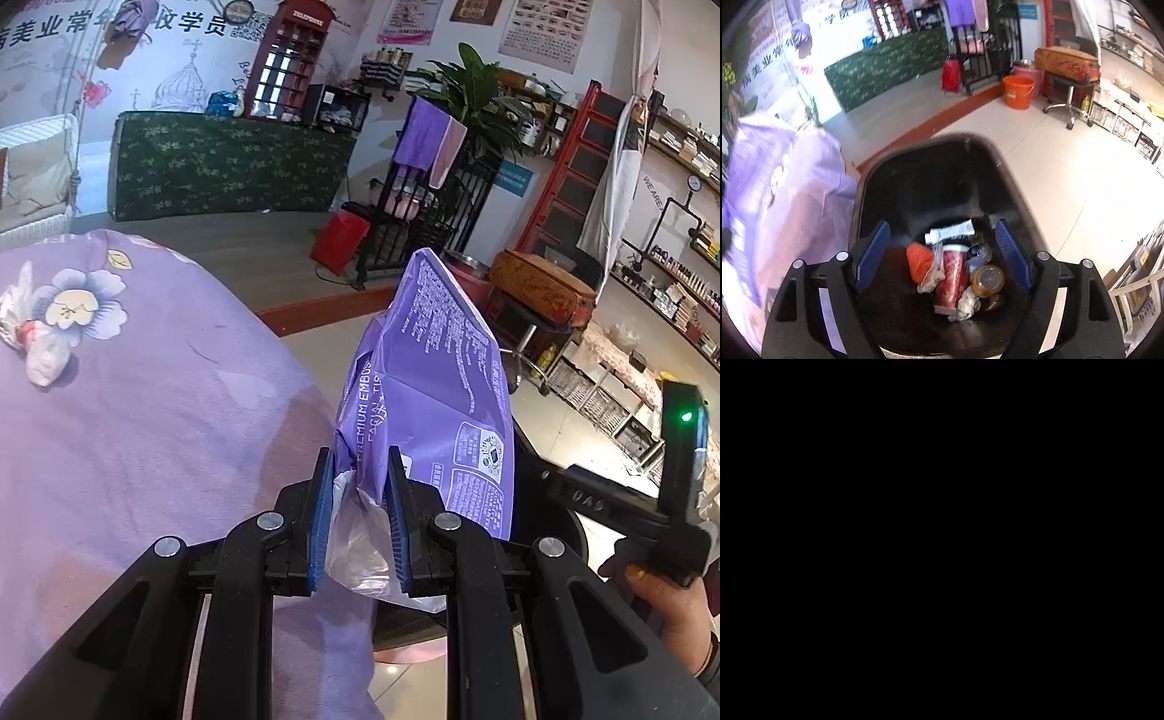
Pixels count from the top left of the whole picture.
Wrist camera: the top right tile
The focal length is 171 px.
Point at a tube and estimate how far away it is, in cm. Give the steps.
Pixel: (951, 231)
Endpoints: (925, 239), (973, 226)
Size in the image = √((973 − 925)² + (239 − 226)²) = 50 px
Physical size ≈ 13.2 cm
Distance = focal length × physical size / size in the image = 171 × 13.2 / 50 = 45.1 cm
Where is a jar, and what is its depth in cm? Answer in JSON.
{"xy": [988, 279], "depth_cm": 25.2}
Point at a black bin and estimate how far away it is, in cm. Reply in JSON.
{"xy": [915, 171], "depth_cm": 30.2}
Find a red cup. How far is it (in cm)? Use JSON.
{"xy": [952, 276], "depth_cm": 31.0}
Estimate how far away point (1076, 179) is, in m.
0.80
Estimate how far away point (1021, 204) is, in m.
0.17
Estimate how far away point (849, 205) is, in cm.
23.4
